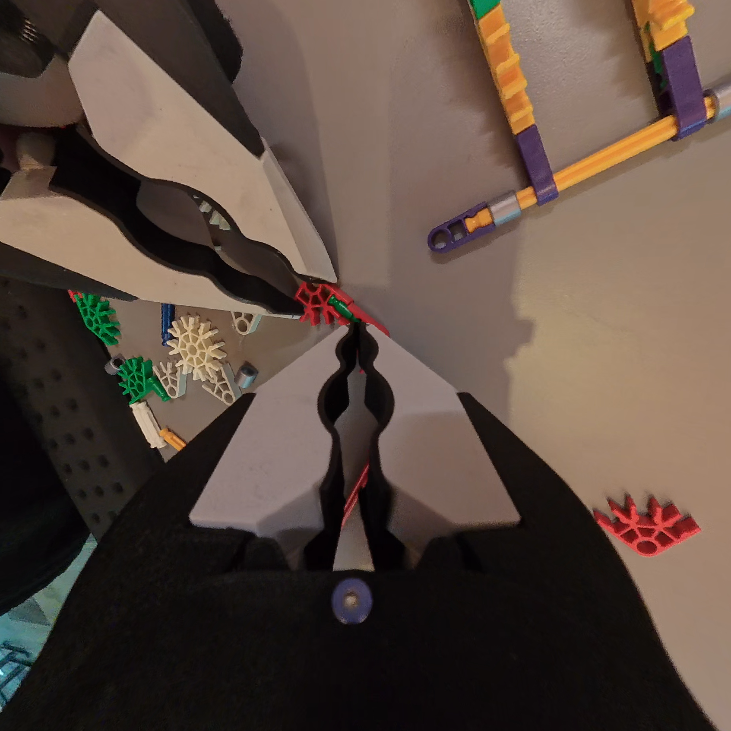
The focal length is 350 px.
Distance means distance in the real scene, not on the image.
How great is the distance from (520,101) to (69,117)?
12.9 centimetres

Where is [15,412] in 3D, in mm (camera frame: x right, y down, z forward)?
(-258, 34, 249)

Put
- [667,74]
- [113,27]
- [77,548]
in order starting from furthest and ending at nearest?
[77,548] > [667,74] > [113,27]

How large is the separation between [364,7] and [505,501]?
0.166m

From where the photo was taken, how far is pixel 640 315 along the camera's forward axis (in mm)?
124

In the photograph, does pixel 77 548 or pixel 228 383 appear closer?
pixel 228 383

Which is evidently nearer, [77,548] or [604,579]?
[604,579]

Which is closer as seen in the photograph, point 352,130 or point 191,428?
point 352,130

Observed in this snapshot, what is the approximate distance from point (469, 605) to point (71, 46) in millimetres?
127

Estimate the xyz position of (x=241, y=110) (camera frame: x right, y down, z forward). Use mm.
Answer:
(-32, -65, 87)

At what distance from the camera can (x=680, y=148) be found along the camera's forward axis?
0.352 ft

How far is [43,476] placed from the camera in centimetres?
25.8

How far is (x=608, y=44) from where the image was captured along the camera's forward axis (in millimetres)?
105

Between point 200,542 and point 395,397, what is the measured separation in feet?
0.179

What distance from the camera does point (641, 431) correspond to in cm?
13.6

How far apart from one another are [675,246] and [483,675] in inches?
5.33

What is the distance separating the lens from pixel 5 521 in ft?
0.767

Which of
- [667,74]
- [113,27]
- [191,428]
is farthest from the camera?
[191,428]

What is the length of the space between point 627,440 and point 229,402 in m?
0.190

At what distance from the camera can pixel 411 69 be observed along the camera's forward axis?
124 mm

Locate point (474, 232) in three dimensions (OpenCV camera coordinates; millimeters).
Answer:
(39, -48, 126)

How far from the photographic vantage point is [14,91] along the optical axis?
0.271 ft

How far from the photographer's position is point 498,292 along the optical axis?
0.137 meters
